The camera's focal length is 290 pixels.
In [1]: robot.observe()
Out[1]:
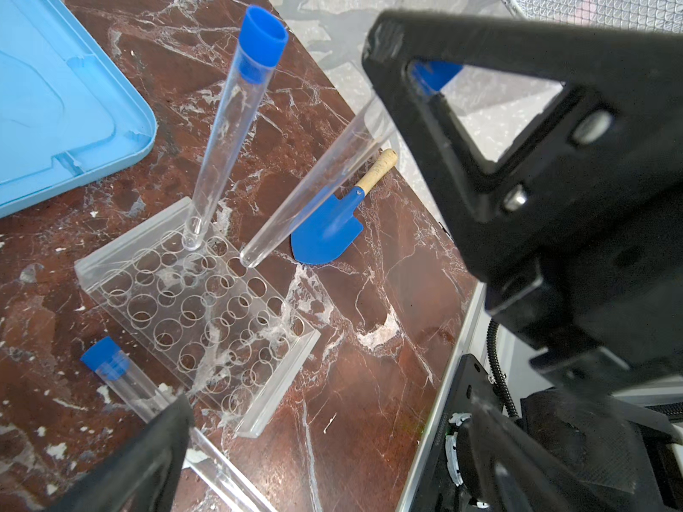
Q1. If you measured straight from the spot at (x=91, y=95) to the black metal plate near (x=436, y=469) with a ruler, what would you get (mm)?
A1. About 402 mm

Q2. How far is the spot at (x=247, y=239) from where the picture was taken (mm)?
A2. About 248 mm

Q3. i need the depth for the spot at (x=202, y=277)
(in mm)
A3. About 213 mm

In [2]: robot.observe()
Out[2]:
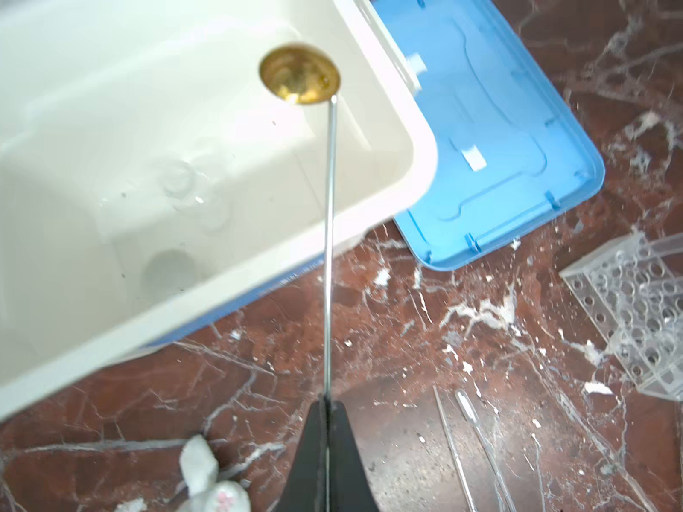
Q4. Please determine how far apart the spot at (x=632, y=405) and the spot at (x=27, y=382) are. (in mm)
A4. About 495 mm

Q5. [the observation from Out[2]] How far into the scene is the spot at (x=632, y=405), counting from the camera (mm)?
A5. About 308 mm

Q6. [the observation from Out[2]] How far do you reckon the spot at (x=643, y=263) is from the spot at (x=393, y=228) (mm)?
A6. About 275 mm

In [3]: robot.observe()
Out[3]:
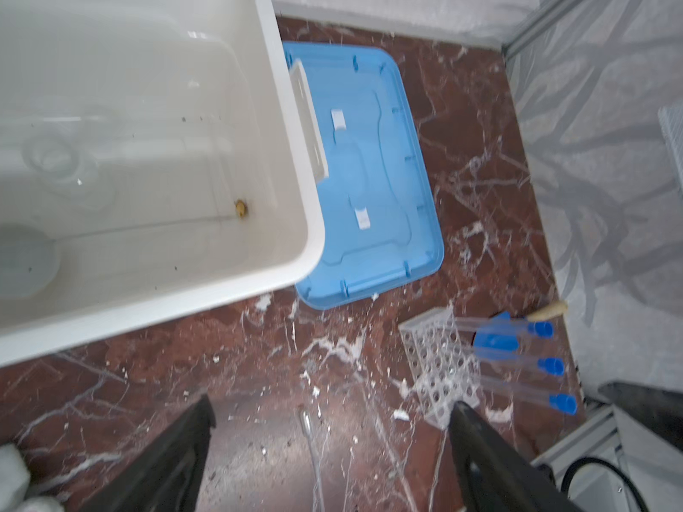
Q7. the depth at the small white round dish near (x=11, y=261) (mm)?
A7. About 251 mm

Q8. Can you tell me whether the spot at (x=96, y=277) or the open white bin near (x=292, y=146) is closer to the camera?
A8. The open white bin near (x=292, y=146)

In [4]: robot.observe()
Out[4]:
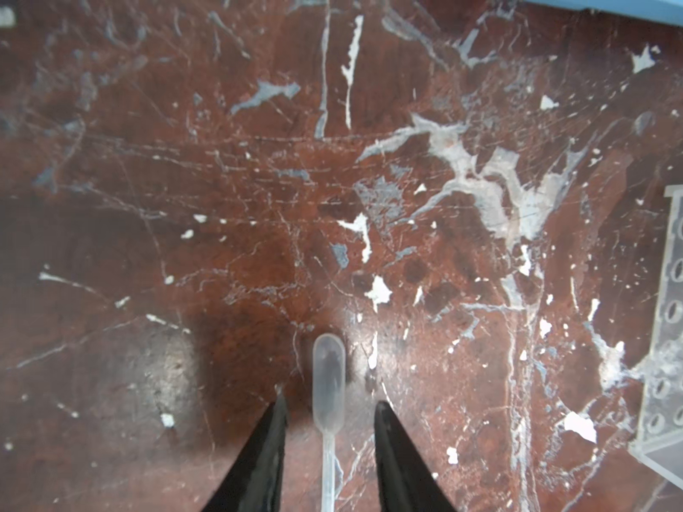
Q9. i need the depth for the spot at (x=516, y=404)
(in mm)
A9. About 136 mm

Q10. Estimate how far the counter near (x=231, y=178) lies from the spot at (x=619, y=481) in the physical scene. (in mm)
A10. About 246 mm

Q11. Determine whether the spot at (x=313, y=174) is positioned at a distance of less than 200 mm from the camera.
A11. Yes

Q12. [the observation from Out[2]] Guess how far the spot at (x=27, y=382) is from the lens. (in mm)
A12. About 140 mm

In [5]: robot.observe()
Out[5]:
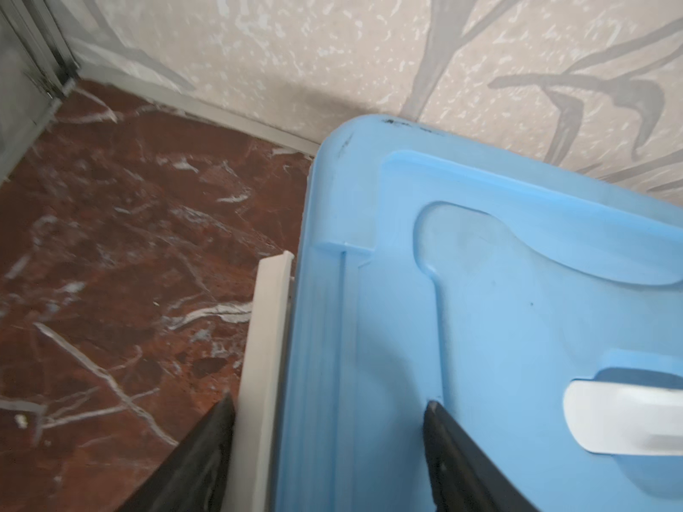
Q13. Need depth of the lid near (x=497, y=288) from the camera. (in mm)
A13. About 134 mm

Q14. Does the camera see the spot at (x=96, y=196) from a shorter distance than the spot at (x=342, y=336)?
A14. No

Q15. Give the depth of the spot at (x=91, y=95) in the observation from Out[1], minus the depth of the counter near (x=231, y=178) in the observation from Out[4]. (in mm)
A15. 123 mm

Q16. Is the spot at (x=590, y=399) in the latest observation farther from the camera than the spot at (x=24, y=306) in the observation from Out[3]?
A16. No

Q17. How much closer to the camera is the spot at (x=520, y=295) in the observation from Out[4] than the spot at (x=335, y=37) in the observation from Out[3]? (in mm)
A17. 314 mm

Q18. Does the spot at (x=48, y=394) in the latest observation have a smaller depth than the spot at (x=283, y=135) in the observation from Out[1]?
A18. Yes

